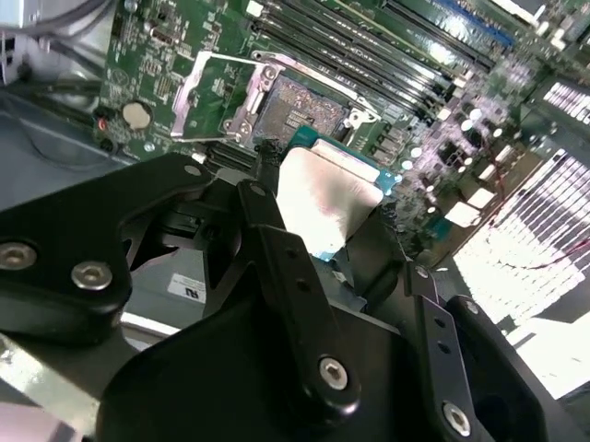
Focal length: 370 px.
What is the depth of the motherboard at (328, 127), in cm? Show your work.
Actual size ~ 31.5 cm
Opposite edges: (96, 127), (519, 127)
Apparent size = 519 - 96 = 423 px
Distance from the camera = focal length * actual size / apparent size = 370 * 31.5 / 423 = 27.6 cm
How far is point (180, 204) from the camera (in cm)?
9.7
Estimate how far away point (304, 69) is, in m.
0.257
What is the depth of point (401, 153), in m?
0.294
